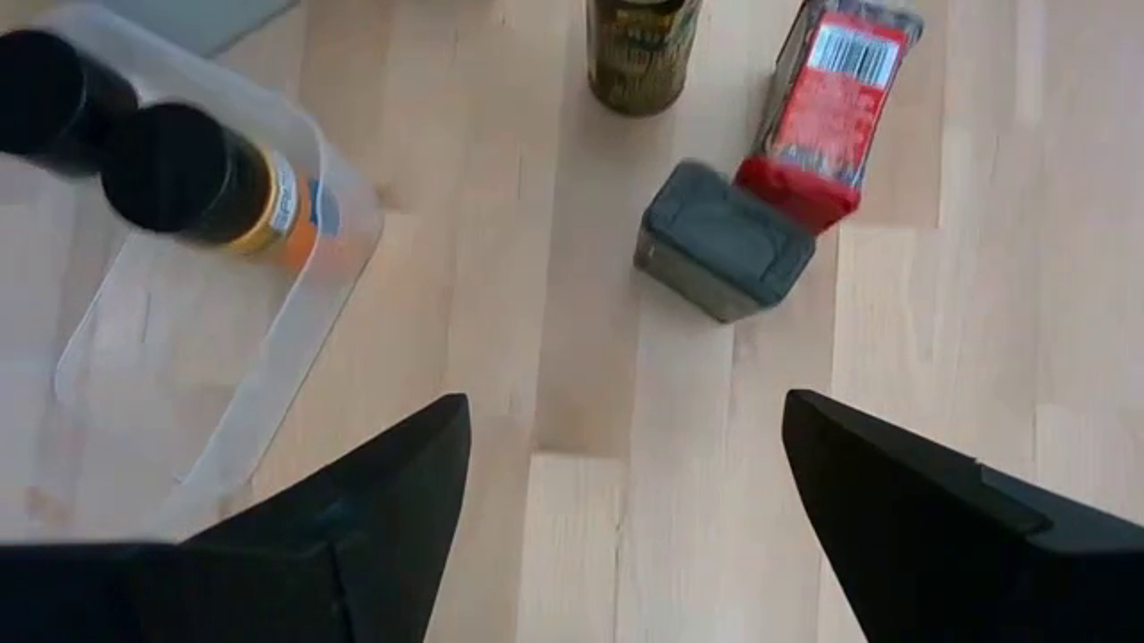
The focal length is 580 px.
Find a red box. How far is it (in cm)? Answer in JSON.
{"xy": [837, 90], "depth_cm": 22.0}
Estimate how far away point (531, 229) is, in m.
0.293
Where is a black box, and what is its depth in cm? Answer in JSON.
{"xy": [726, 242], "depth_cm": 20.6}
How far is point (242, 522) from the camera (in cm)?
6.1
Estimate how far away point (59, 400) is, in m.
0.303
